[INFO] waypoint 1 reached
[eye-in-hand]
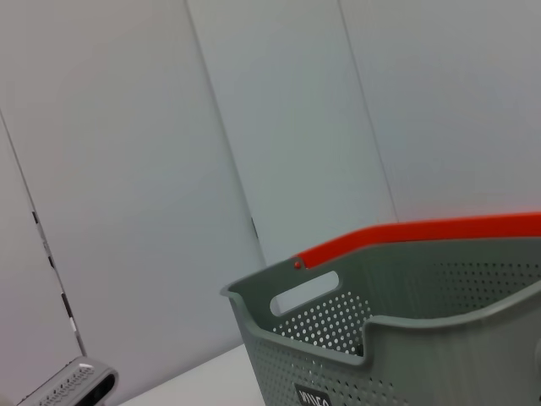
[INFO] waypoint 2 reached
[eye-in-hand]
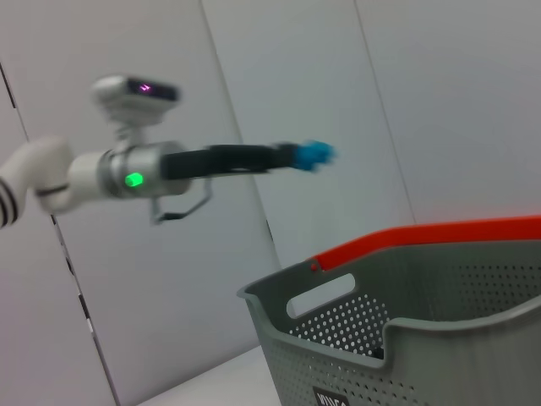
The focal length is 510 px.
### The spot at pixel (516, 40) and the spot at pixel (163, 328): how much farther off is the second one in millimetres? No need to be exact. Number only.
412

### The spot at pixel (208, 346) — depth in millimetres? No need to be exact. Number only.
982

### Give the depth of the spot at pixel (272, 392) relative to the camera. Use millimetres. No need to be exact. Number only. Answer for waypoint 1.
549

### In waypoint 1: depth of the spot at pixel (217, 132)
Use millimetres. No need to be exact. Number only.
1026

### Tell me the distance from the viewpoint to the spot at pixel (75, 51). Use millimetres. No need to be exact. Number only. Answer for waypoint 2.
922

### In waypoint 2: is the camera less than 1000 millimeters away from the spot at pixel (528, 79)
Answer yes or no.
Yes

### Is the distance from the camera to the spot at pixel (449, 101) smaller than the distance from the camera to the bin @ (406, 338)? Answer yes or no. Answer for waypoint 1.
No

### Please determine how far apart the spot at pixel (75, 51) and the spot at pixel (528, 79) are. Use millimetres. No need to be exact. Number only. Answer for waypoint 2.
744

